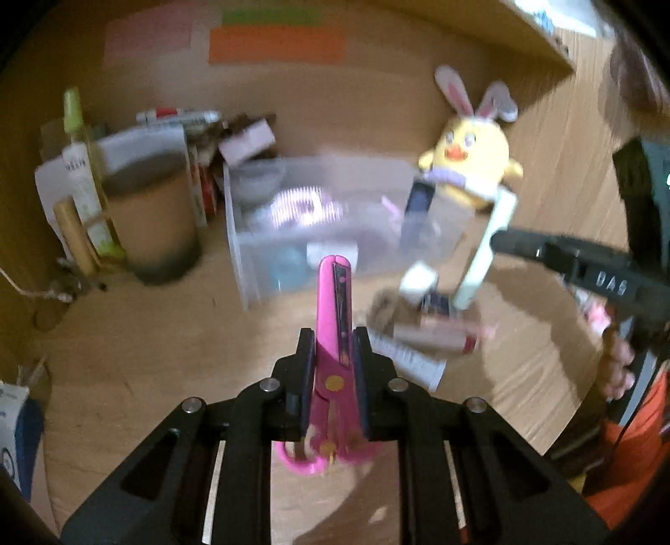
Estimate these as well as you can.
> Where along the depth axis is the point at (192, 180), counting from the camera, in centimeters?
26.3 cm.
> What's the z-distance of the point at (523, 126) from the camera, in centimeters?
32.9 cm.
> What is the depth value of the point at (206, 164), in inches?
10.3 in.
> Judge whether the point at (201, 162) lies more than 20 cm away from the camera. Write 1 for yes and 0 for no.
1
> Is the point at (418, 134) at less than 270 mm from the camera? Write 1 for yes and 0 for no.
0
